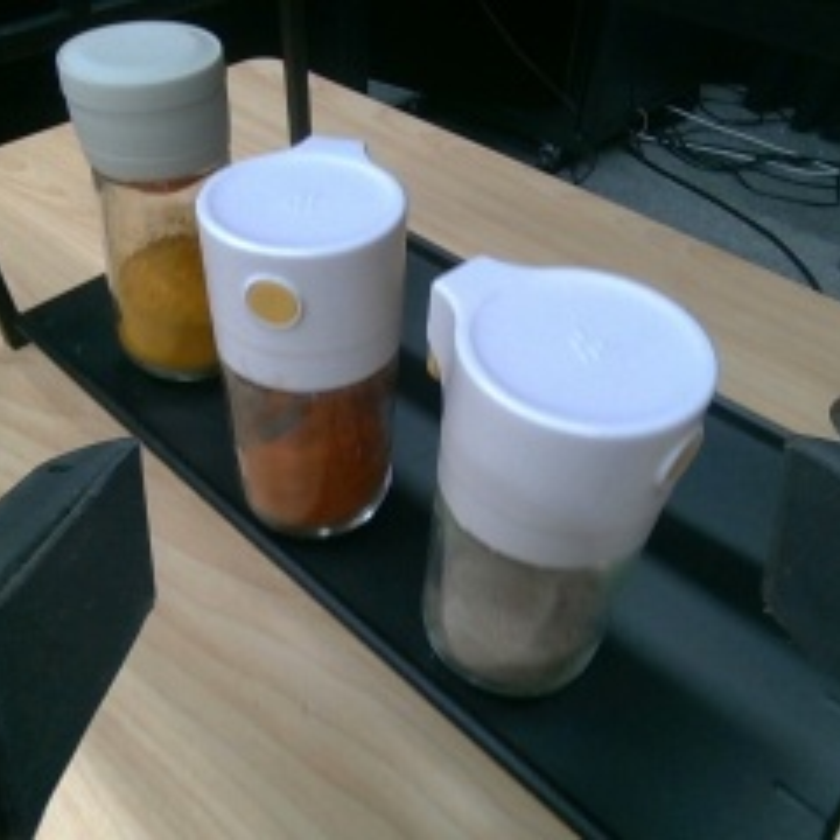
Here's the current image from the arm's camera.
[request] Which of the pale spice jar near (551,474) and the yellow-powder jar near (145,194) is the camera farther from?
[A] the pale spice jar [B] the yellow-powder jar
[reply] [B] the yellow-powder jar
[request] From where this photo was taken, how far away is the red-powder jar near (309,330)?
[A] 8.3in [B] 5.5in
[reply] [A] 8.3in
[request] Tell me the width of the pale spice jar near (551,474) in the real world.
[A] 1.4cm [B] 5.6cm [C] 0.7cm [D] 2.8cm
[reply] [B] 5.6cm
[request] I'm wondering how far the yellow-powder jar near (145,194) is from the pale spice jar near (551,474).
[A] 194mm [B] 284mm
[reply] [A] 194mm
